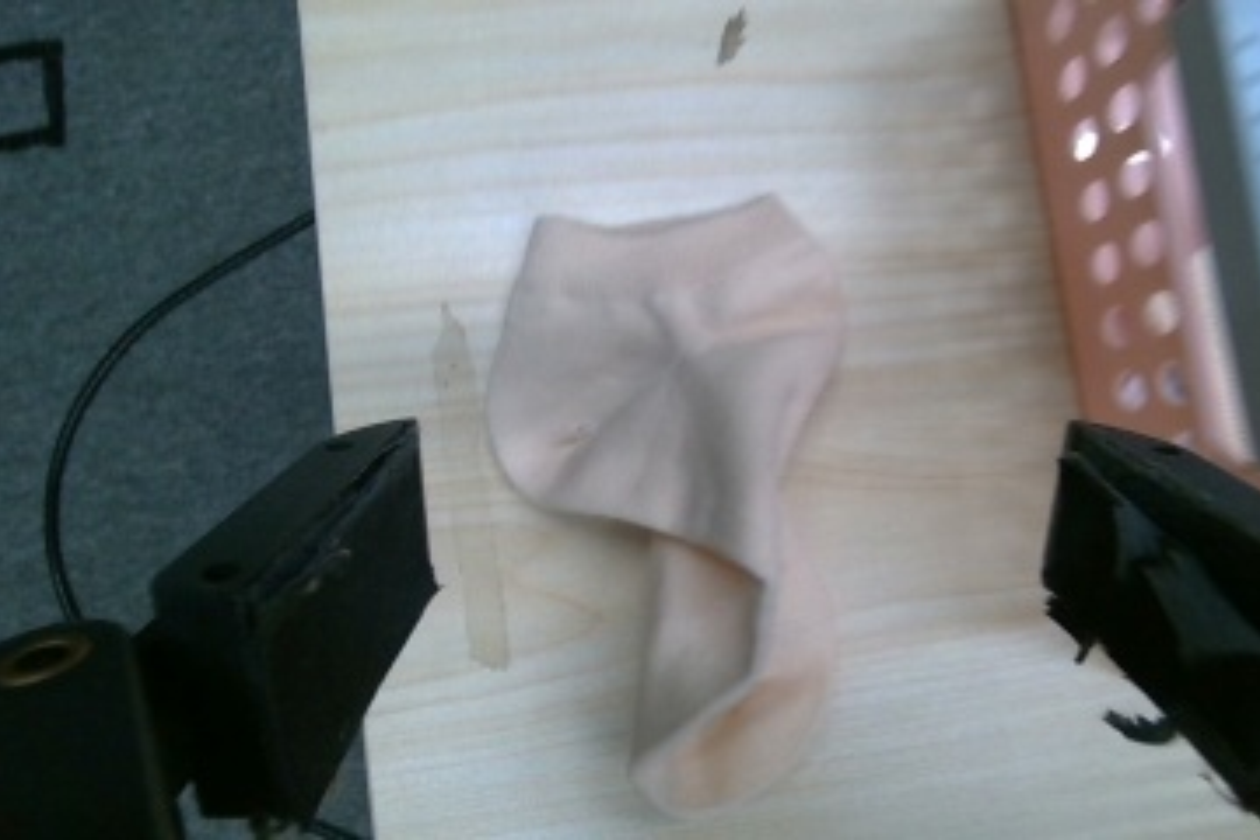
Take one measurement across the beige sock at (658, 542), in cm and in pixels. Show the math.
Physical size ≈ 14.3 cm
Edge pixels: (651, 798), (669, 221)
Size in the image = √((669 − 651)² + (798 − 221)²) = 577 px
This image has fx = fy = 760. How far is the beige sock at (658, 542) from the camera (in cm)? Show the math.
Distance from the camera = focal length × physical size / size in the image = 760 × 14.3 / 577 = 18.8 cm
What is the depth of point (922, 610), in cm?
19.0
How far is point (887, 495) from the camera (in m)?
0.192
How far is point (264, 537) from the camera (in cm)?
6.9
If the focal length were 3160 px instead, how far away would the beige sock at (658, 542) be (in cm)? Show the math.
Distance from the camera = focal length × physical size / size in the image = 3160 × 14.3 / 577 = 78.3 cm
